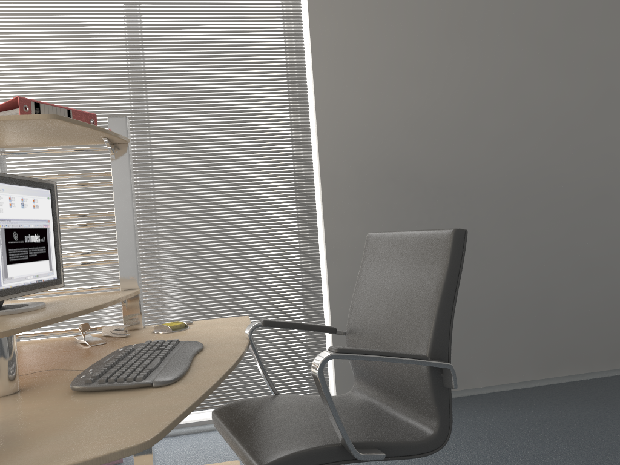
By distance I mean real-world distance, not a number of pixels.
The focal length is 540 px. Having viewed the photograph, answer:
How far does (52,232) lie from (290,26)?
1943mm

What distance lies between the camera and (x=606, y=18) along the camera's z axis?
3444 millimetres

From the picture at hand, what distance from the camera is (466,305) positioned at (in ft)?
10.7

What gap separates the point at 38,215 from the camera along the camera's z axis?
1.75 meters

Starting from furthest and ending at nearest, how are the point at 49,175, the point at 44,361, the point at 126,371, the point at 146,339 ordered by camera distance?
the point at 49,175 → the point at 146,339 → the point at 44,361 → the point at 126,371

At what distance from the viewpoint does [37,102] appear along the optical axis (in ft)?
5.58

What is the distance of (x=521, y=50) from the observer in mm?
3336

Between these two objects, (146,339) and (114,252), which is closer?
(146,339)

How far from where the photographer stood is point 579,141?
3405 millimetres

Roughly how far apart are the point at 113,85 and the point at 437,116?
6.16 feet

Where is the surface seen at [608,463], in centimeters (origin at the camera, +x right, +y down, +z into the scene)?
(125, 97, 225)

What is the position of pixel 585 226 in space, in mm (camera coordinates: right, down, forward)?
(1752, -40, 3410)

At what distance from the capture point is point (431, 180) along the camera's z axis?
3226 mm

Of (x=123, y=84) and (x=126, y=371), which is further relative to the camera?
(x=123, y=84)

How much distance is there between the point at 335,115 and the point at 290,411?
6.46ft

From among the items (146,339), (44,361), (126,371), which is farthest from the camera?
(146,339)

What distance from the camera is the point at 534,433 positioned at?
2616 mm

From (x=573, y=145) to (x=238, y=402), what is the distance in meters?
2.77

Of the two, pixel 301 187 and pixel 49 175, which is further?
pixel 301 187

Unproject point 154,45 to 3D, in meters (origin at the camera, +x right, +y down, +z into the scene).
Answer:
(-0.87, -1.05, 3.01)

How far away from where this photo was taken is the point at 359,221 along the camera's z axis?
3.15 meters

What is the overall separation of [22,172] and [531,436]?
9.63ft

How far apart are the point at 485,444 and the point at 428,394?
51.8 inches
